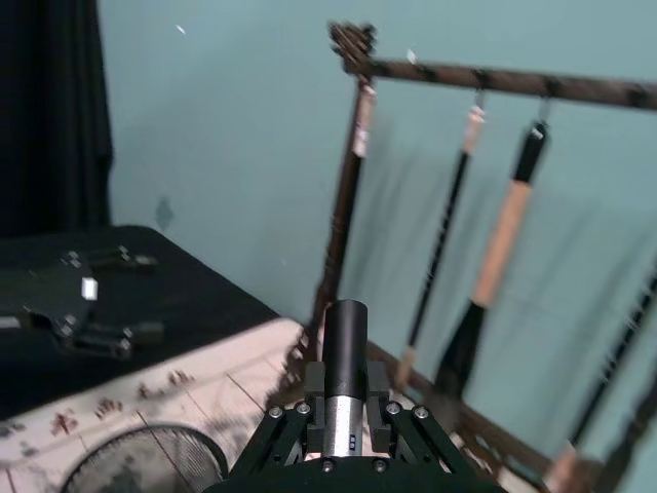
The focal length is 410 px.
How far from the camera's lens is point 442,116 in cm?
38.5

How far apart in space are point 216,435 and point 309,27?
455 millimetres

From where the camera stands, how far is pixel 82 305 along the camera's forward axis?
1.035 feet

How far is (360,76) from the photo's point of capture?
0.32 m

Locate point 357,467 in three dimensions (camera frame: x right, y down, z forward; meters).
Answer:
(0.009, 0.060, 0.109)

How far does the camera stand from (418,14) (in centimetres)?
38.6

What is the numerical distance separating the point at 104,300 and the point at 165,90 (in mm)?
380

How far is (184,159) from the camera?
70.3 centimetres

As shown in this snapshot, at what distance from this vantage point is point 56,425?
353 millimetres

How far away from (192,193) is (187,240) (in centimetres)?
9.3

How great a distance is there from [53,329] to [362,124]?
27.8 cm

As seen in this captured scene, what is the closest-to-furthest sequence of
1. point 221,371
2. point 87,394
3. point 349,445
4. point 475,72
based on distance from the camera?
point 349,445
point 475,72
point 87,394
point 221,371

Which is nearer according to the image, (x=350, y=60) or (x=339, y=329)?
(x=339, y=329)

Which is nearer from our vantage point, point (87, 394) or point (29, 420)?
point (29, 420)

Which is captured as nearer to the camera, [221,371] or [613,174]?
[613,174]

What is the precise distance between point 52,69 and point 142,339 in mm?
767

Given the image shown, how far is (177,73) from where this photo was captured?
0.67 metres

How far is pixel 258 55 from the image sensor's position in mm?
540

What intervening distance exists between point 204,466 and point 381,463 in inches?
7.43

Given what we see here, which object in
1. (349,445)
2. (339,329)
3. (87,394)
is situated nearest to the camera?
(349,445)

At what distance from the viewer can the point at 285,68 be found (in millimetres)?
513

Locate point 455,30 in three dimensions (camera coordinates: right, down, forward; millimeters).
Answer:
(117, -197, 365)

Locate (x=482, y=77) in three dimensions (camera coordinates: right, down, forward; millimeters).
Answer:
(95, -103, 244)
